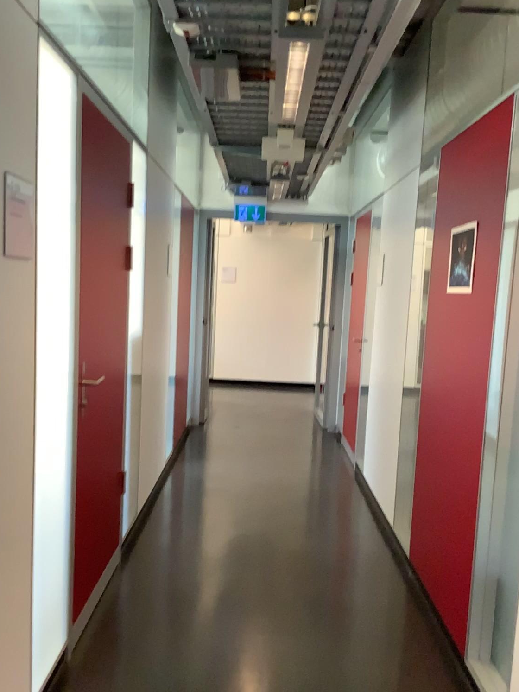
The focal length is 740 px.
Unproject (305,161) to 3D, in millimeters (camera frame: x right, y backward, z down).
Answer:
(297, -4788, -1178)

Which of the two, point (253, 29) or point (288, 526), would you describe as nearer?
point (253, 29)

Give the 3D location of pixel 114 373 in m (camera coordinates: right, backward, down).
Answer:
(-0.66, -3.38, 0.13)

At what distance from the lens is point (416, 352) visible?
3.90 meters

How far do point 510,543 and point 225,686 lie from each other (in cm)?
114

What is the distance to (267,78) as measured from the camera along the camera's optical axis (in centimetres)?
311

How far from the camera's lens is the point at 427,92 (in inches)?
168

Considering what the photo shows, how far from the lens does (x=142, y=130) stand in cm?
465

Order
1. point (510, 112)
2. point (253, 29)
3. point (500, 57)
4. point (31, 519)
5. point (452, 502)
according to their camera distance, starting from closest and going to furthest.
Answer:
point (31, 519)
point (253, 29)
point (510, 112)
point (452, 502)
point (500, 57)

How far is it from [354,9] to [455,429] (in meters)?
1.69

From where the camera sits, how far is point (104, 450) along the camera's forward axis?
131 inches

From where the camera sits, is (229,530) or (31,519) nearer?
(31,519)

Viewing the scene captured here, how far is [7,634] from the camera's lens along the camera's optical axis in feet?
6.73

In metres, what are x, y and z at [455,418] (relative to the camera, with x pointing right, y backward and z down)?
(0.83, -3.11, 0.31)

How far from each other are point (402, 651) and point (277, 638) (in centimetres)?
52

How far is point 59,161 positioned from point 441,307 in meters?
1.87

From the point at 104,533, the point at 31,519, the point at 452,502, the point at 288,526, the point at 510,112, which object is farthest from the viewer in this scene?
the point at 288,526

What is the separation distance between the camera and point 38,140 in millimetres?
2165

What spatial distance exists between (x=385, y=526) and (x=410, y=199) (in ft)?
6.58

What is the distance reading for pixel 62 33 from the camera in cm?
377

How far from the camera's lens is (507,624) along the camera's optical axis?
2470 millimetres

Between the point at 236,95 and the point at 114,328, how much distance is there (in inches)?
45.9

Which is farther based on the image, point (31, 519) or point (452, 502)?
point (452, 502)
